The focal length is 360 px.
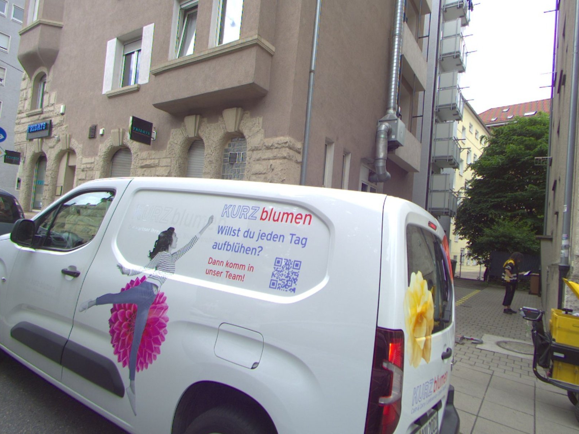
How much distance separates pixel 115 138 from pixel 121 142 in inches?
8.4

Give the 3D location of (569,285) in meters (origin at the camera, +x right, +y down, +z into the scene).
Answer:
(3.43, 0.81, 4.16)

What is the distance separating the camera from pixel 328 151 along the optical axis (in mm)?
9303

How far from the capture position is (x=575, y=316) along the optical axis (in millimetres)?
3921

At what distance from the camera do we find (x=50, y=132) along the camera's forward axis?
1437cm

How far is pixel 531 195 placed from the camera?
63.1 feet

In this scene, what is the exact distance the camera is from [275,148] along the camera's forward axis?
7.83 metres

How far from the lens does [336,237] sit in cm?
148

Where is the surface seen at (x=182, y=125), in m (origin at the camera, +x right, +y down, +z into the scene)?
(-2.88, -2.37, 9.89)

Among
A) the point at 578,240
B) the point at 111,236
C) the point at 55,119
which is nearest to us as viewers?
the point at 111,236

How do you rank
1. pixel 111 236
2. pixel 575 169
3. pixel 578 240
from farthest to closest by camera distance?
pixel 575 169 > pixel 578 240 > pixel 111 236

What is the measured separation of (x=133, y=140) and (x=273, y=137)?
4.59 metres

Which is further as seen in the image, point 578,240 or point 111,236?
point 578,240

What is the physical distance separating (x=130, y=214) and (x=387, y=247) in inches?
71.9

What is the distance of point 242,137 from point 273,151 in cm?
128

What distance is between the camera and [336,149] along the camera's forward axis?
9.36m

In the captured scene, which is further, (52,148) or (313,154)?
(52,148)

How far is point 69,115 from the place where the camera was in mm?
13725

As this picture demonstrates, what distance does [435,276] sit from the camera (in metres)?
1.91

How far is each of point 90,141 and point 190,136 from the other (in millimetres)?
5186

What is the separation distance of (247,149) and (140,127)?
3767 millimetres

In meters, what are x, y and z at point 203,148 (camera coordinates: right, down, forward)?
(-2.28, -1.75, 9.74)

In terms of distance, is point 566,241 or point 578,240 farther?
point 566,241
